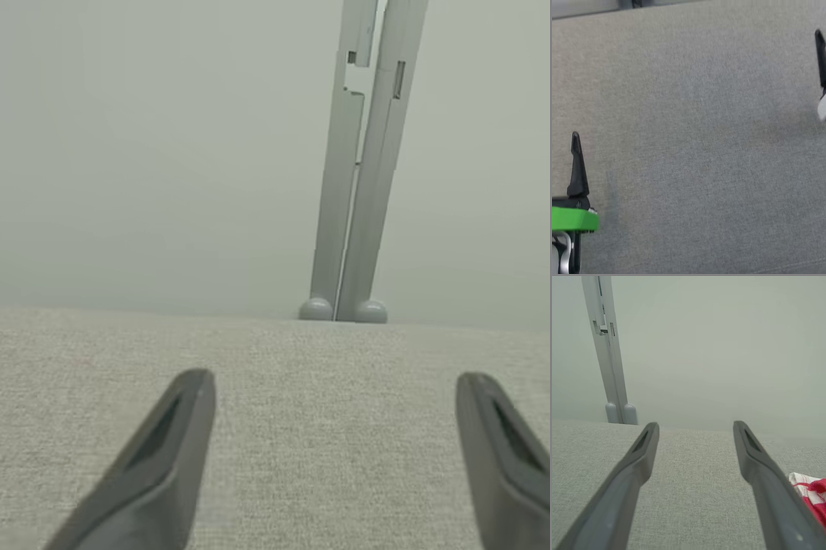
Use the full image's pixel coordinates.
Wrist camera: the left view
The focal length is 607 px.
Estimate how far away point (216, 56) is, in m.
0.57
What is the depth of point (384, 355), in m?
0.36
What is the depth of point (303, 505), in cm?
23.7
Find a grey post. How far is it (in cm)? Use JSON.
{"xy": [380, 126], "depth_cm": 61.5}
